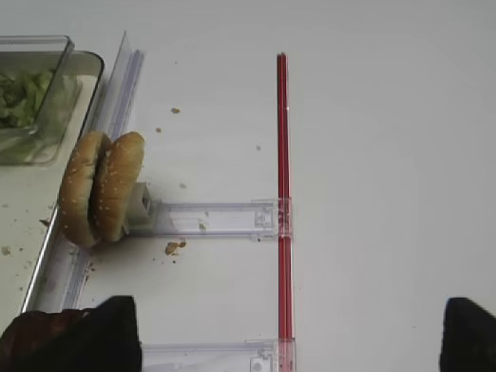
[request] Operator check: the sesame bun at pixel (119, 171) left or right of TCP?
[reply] Left
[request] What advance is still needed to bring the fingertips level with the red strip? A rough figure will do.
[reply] 20 cm
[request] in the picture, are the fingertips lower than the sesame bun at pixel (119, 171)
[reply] Yep
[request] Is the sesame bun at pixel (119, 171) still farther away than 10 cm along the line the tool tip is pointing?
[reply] Yep
